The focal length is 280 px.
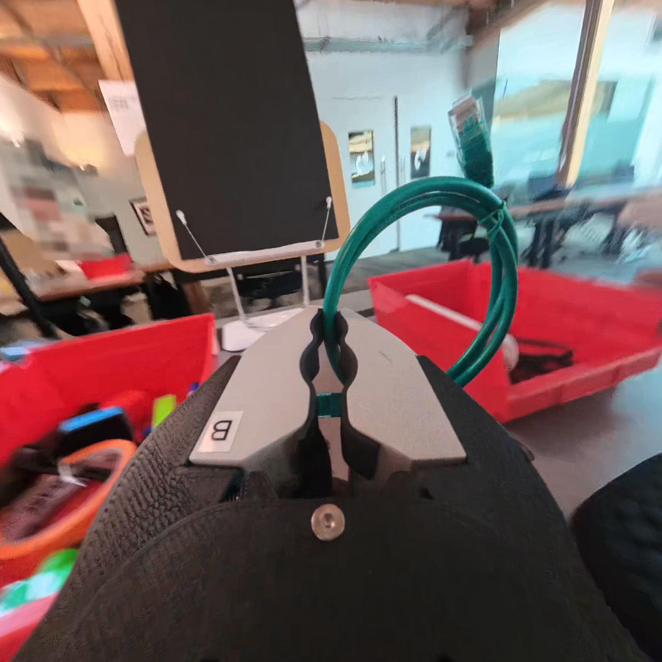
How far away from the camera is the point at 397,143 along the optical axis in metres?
4.625

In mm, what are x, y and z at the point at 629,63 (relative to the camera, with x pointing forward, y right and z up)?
(3965, 4265, 3822)

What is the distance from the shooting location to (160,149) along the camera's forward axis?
0.448m

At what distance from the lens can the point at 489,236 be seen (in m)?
0.144

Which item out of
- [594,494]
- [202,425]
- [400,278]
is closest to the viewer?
[202,425]

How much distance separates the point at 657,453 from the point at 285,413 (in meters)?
0.340

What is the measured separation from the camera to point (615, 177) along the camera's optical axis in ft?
11.527

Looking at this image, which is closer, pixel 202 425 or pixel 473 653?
pixel 473 653

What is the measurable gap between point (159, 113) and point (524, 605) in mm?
636

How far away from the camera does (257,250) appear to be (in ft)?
1.617

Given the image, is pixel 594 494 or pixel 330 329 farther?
pixel 594 494

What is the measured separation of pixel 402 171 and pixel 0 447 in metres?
5.602

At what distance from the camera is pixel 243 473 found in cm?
6.2

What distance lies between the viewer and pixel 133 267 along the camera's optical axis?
6.160 feet

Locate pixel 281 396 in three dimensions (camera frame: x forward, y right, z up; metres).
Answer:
(0.080, -0.014, -0.019)

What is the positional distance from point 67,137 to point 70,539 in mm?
6178

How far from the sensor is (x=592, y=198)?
238.3 cm

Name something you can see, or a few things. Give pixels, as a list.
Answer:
- coiled green cable (501, 286)
